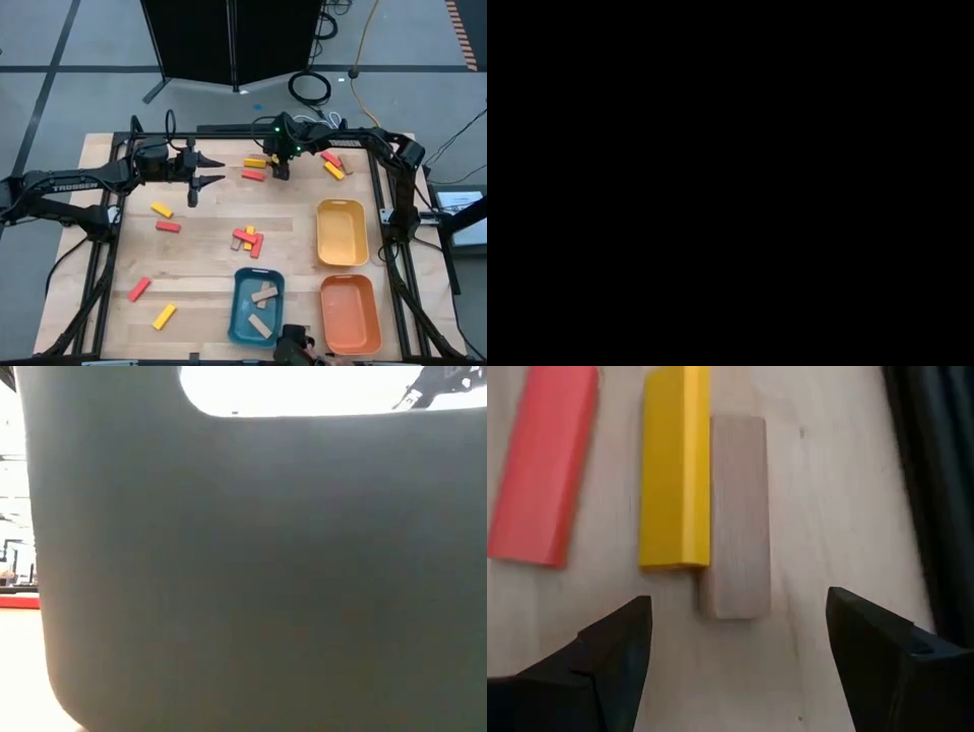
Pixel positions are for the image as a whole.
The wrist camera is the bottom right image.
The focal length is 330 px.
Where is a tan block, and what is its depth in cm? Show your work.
Location: (736, 513)
Opposite edges: (734, 416), (734, 618)
Apparent span = 618 - 416 = 202 px
Real span ≈ 6.9 cm
Depth = focal length · real span / apparent span = 330 · 6.9 / 202 = 11.3 cm
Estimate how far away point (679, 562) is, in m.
0.10
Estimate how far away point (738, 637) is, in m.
0.12
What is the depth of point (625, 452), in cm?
12.2
